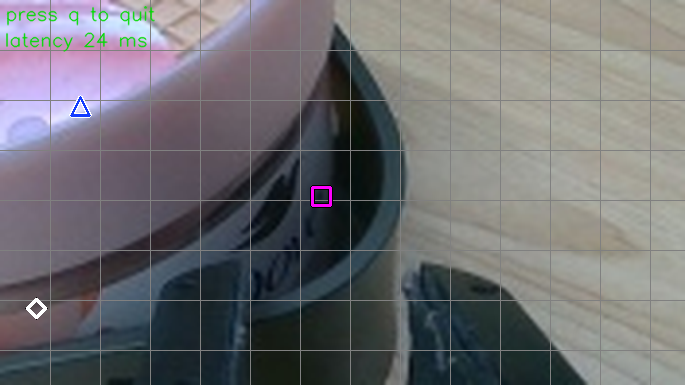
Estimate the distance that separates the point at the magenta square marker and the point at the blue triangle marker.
~5 centimeters
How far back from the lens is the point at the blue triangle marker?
~9 centimeters
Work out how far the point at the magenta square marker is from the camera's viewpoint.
~13 centimeters
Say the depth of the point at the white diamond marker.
~10 centimeters
